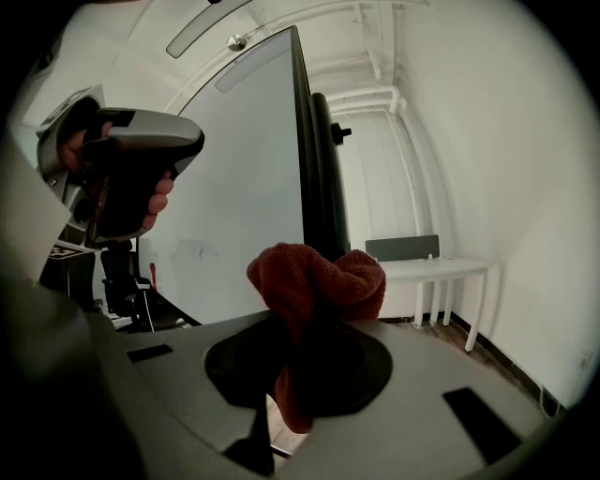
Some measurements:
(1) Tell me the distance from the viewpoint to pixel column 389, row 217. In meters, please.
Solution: Approx. 1.460 meters
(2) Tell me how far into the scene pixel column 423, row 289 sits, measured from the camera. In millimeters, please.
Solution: Approx. 1213 millimeters
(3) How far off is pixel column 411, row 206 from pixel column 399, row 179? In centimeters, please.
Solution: Approx. 35.4 centimeters
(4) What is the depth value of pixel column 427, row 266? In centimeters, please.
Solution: Approx. 92.4 centimeters
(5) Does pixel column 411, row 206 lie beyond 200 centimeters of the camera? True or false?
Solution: False
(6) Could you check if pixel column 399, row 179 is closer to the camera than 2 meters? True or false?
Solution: True
